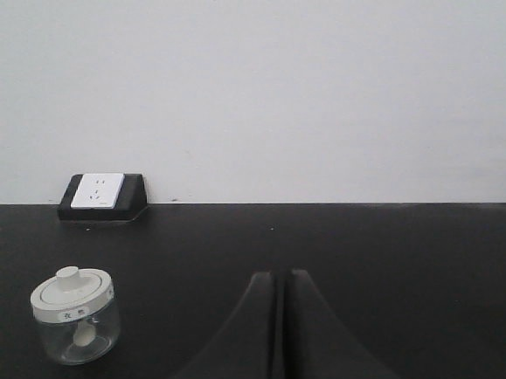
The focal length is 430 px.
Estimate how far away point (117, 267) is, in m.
0.670
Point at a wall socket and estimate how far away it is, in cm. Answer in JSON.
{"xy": [98, 189], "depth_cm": 86.5}
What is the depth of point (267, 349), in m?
0.082
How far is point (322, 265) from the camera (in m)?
0.653
